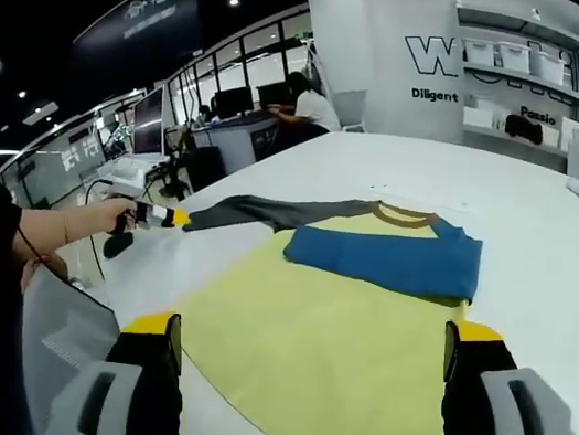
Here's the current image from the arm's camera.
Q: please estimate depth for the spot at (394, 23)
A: 1.71 m
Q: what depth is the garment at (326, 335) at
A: 0.24 m
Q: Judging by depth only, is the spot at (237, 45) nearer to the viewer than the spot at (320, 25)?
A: no
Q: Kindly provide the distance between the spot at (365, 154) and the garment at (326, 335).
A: 0.69 m
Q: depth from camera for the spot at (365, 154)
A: 0.78 m
